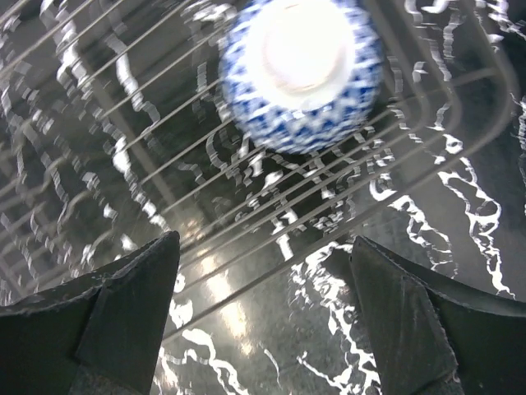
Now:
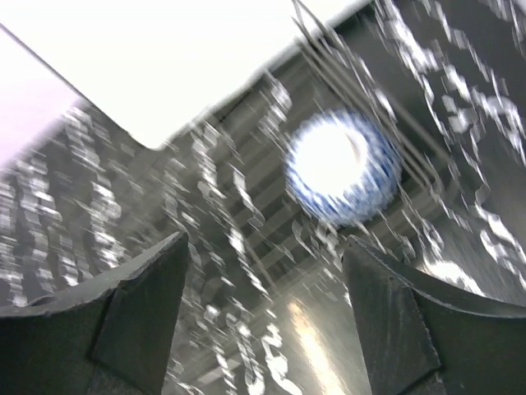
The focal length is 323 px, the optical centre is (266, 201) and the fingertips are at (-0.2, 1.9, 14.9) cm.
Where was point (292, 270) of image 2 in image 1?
[200, 194]
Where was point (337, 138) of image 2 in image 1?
out of view
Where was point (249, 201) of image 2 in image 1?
[133, 88]
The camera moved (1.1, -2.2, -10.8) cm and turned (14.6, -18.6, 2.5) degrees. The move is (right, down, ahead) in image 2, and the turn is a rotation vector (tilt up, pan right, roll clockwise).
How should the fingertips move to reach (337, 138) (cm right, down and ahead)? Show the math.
In image 1: out of view, so can't triangulate
Depth by eye ~ 29.7 cm
Right of the camera = (x - centre x) * depth / focal length = (337 - 266) * 29.7 / 323 = 6.5 cm
Down from the camera = (y - centre y) * depth / focal length = (138 - 201) * 29.7 / 323 = -5.8 cm
Offset = (right, down, depth) - fingertips = (6.5, -5.8, 29.7) - (-0.2, 1.9, 14.9) = (6.7, -7.7, 14.8) cm
Between the fingers? no
